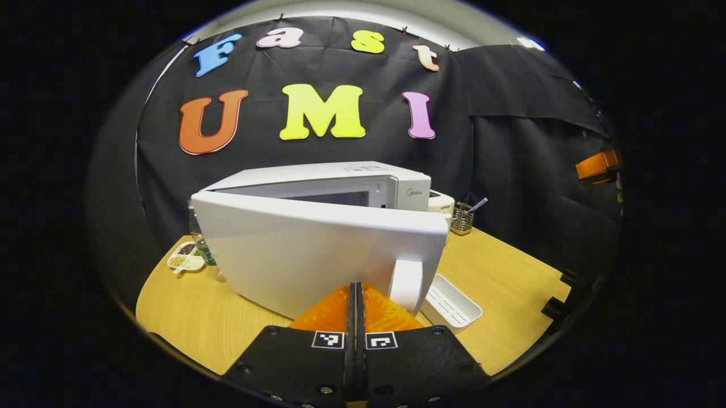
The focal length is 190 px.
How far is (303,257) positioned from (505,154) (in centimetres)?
111.6

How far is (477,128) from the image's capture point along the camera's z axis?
0.79 m

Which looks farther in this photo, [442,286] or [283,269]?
[442,286]

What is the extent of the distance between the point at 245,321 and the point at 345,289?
25.1cm

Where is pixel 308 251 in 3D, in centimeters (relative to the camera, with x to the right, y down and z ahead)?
(-4.3, 4.2, 14.1)

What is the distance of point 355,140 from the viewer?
0.69 m

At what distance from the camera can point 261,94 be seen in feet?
1.59

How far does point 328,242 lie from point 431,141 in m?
0.85

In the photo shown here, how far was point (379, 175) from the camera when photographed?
0.29 metres

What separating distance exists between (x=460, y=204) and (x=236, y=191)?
646 millimetres

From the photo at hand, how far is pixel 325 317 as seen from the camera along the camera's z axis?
90 millimetres

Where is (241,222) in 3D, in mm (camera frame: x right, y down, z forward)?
(-115, 17, 146)

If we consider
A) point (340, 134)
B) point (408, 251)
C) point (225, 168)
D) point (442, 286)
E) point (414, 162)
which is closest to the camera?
point (408, 251)

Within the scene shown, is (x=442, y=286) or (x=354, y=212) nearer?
(x=354, y=212)

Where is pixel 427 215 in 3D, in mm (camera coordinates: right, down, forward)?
(49, 7, 127)

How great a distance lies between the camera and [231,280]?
21.6 centimetres

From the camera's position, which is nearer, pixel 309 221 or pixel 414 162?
pixel 309 221

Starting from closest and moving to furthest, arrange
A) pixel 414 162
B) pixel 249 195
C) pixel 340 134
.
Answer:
1. pixel 249 195
2. pixel 340 134
3. pixel 414 162

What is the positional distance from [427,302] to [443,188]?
2.528 ft

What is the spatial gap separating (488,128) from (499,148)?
14.2 cm

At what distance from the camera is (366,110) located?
0.68 metres

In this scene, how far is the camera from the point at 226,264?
0.19 metres

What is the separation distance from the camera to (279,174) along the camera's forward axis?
0.28 m
